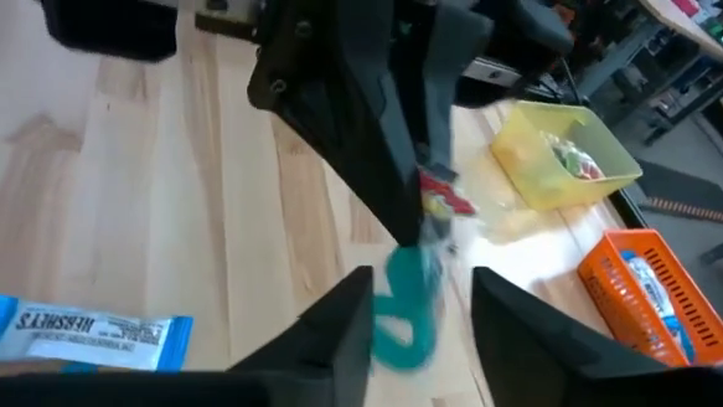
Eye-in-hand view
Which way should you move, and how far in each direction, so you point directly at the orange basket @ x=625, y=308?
Right 21.9cm / down 16.6cm

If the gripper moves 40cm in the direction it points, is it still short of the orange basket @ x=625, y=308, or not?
No

